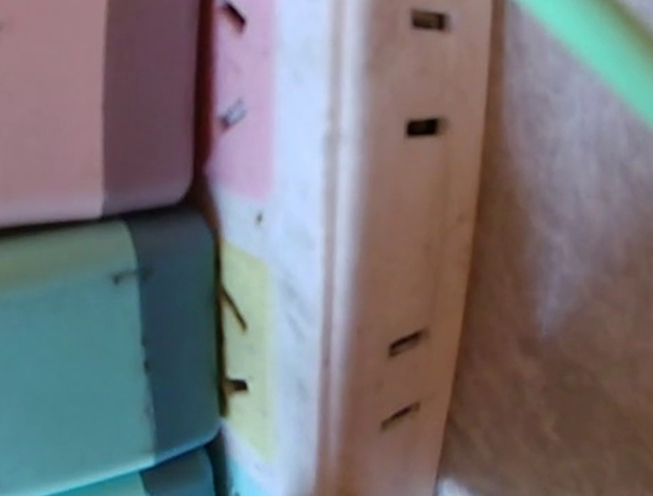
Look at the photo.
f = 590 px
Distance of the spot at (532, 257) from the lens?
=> 8.0 centimeters
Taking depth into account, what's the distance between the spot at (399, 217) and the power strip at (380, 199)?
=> 0.4 centimeters
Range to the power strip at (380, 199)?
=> 6.4 centimeters
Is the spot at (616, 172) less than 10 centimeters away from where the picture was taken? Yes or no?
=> yes
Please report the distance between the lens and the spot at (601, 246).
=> 7.1 centimeters
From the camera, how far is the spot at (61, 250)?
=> 7.0 centimeters
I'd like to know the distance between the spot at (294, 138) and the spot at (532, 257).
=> 3.9 centimeters
